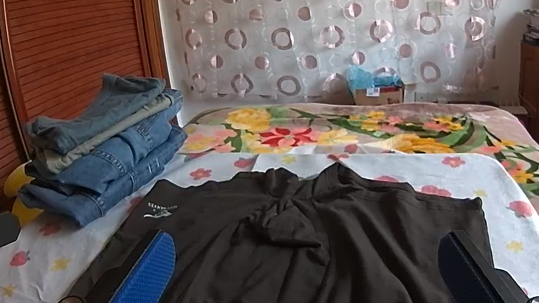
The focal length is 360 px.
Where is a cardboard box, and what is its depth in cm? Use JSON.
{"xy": [385, 92], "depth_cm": 203.1}
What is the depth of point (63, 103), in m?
0.966
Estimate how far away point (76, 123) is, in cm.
42.5
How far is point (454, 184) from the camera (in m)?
0.438
